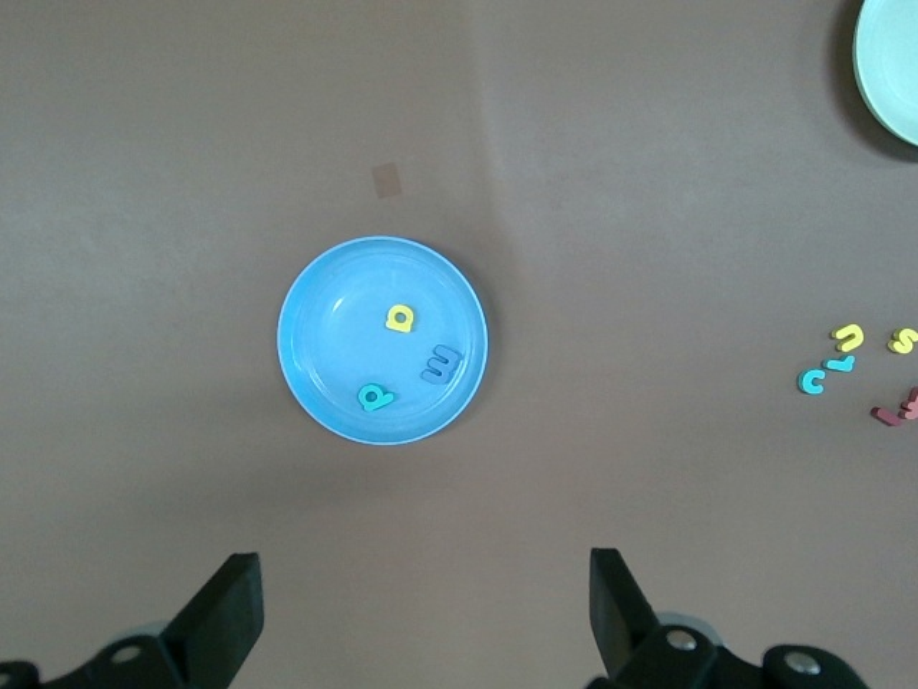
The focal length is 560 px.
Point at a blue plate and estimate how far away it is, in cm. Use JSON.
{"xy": [327, 313], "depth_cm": 53.6}
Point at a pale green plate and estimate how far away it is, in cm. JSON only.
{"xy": [892, 65], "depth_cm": 49.6}
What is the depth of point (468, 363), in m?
0.540
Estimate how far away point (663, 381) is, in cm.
55.0
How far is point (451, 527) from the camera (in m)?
0.574
